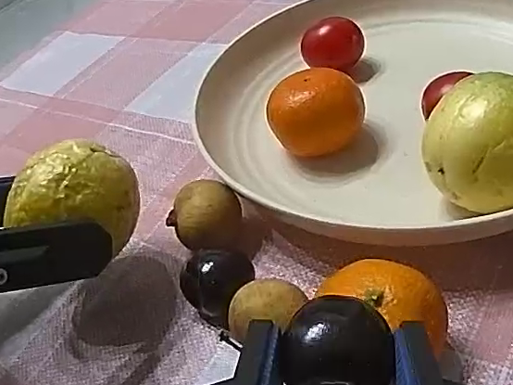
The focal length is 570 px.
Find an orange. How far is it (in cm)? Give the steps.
Pixel: (315, 110)
Opposite edges: (270, 127), (361, 96)
Size in the image = sqrt((361 - 270)^2 + (127 - 96)^2) = 96 px
Actual size ≈ 3.8 cm
Depth = focal length * actual size / size in the image = 570 * 3.8 / 96 = 22.6 cm
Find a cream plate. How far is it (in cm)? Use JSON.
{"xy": [371, 190], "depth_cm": 22.0}
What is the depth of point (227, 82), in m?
0.268
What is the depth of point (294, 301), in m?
0.167
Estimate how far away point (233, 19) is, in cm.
36.7
